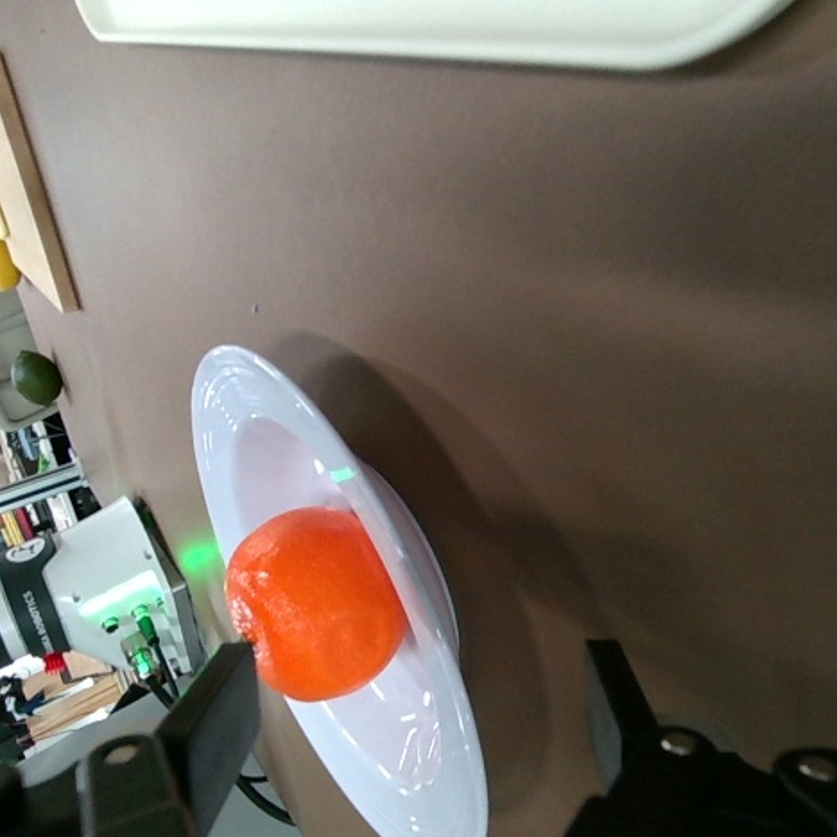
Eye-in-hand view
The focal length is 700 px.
Q1. What is the distance that the fingertips are from the orange at pixel (312, 599)?
A1. 0.089 m

Q2. What is the distance that the fingertips are from the plate at pixel (396, 742)?
A2. 0.150 m

